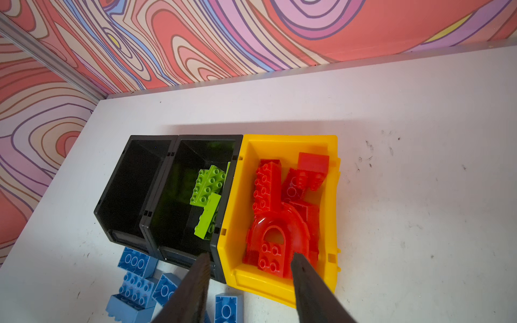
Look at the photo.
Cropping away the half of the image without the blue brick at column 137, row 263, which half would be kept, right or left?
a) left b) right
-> a) left
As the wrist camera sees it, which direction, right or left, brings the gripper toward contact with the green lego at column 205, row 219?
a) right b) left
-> b) left
